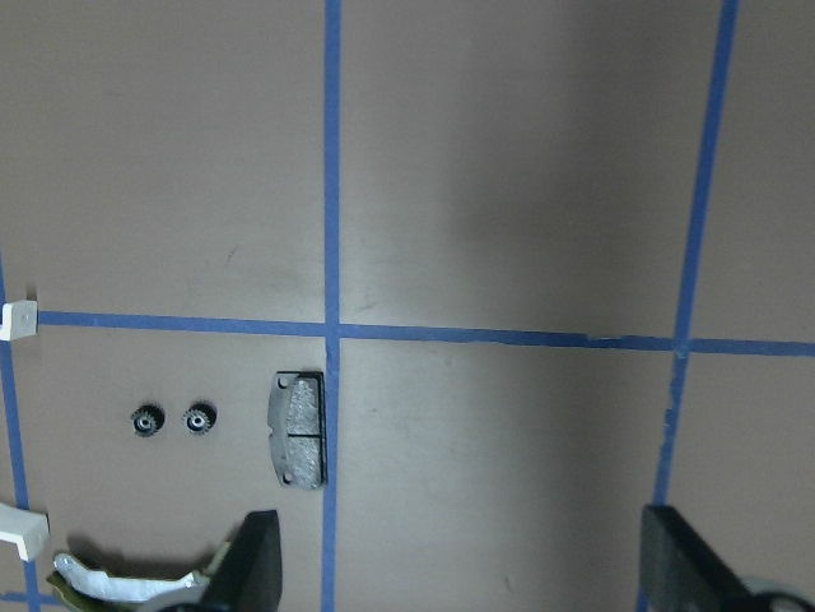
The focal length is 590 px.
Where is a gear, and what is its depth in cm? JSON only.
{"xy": [148, 420], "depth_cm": 44.4}
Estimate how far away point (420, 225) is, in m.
0.414
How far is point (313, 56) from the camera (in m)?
0.394
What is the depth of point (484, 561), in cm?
46.8
